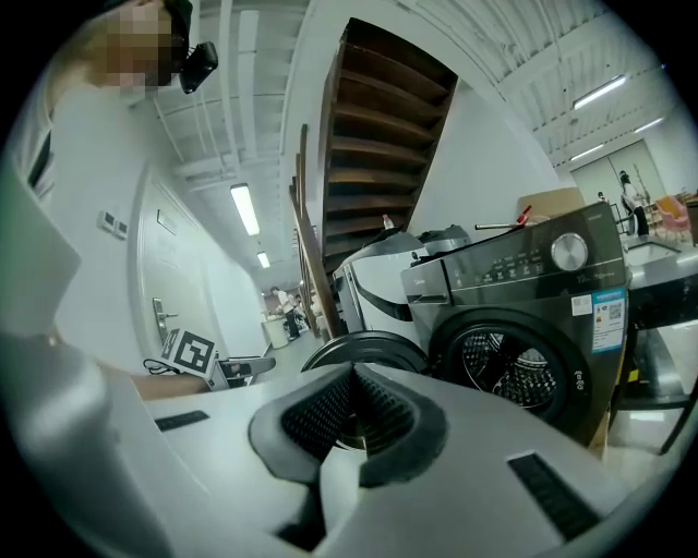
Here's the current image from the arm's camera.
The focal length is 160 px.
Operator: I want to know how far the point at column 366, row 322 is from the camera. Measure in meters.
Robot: 1.04
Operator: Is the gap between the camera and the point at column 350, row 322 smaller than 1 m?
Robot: Nope.
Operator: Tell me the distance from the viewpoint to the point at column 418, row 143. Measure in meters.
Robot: 1.48
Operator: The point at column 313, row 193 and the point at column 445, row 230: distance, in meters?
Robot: 1.53
